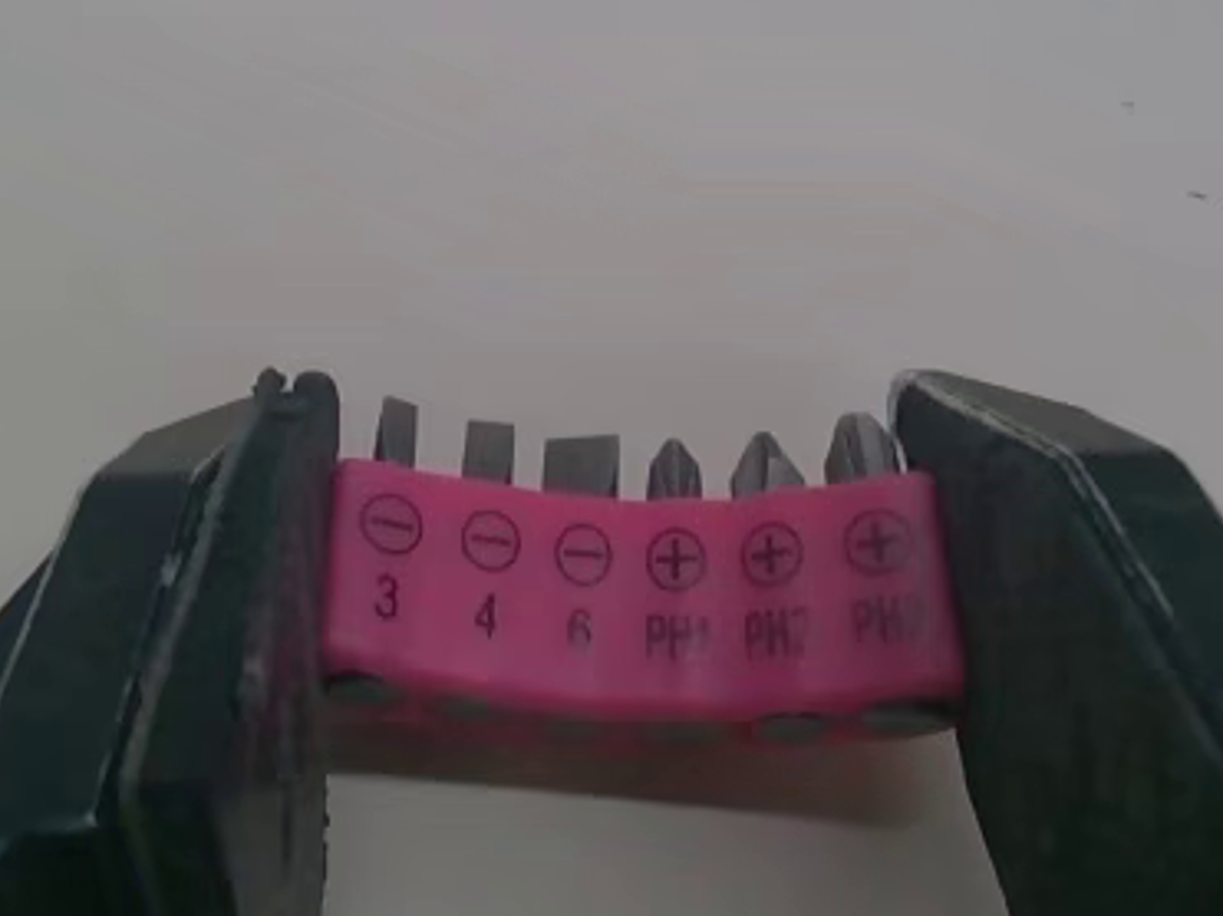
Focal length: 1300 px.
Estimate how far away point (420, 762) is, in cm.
9.4
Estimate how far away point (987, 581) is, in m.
0.081
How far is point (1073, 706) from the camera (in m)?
0.069
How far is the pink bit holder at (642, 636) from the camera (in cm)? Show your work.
True size ≈ 1.6 cm
Edges: (640, 720), (647, 499)
Size in pixels = √((647 - 640)² + (720 - 499)²) = 221 px
Depth = focal length × true size / size in pixels = 1300 × 1.6 / 221 = 9.4 cm
